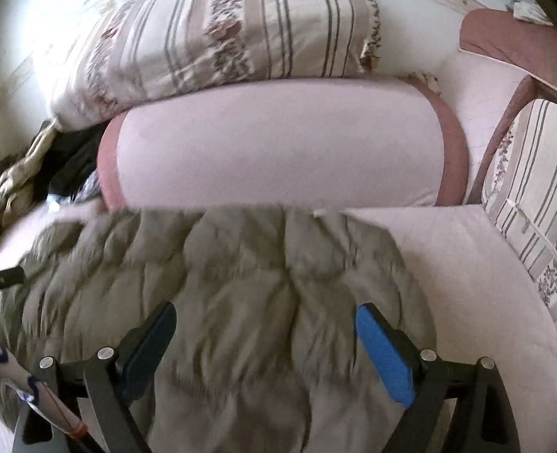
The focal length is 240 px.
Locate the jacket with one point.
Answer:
(253, 279)

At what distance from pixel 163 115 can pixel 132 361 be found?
43.7cm

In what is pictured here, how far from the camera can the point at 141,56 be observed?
1.002ft

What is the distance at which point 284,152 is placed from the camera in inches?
14.97

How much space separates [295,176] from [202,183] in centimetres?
16.0

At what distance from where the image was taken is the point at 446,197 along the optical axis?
16.17 inches

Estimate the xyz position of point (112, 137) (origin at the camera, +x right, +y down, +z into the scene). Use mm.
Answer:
(-349, -195, 393)

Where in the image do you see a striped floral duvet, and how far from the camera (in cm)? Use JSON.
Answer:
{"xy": [230, 34], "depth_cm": 29.6}

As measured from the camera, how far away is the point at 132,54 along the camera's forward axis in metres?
0.303

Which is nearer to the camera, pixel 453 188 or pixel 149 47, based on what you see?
pixel 149 47

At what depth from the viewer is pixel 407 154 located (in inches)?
14.86

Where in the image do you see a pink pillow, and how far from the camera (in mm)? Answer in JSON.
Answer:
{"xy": [281, 147], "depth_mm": 378}

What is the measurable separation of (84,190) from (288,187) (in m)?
0.498

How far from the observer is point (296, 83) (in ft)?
1.242

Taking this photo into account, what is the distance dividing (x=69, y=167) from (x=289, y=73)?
23.52 inches

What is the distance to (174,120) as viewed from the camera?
37.4 cm

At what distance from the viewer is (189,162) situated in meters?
0.383

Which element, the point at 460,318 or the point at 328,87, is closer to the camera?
the point at 460,318

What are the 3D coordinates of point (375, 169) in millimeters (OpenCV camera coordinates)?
(171, -100, 387)

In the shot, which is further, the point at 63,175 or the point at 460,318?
the point at 63,175
